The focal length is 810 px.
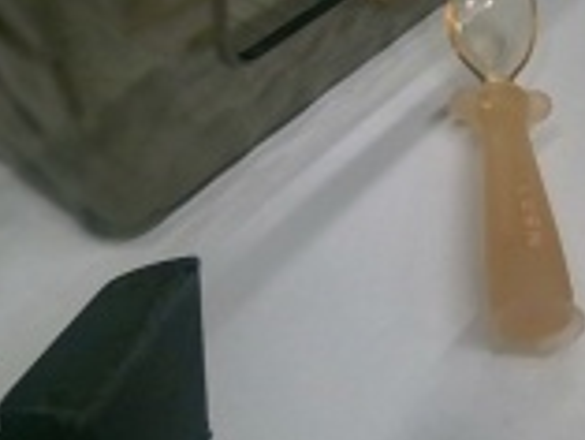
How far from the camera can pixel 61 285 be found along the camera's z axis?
181 millimetres

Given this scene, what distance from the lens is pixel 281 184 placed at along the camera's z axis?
0.671ft

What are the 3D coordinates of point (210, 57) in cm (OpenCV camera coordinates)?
(-1.7, -3.4, 17.4)

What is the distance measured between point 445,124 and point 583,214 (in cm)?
4.5

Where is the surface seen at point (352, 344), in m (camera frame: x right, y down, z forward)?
(0.013, 0.027, 0.175)

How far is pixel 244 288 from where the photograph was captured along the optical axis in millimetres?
183

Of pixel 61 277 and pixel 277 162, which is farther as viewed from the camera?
pixel 277 162

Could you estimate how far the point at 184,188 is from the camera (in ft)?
0.635

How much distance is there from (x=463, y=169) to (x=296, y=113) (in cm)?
4.7

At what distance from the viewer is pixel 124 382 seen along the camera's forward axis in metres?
0.073

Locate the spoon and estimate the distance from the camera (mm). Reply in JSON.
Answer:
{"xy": [512, 221], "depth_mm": 181}

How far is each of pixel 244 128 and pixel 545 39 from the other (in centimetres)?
11.1

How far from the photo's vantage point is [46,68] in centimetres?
15.5

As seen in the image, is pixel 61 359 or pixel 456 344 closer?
pixel 61 359

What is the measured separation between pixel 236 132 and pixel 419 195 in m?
0.048

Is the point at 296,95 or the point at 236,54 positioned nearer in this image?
the point at 236,54

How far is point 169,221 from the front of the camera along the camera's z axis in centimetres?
19.4

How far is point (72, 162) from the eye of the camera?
17.3 cm
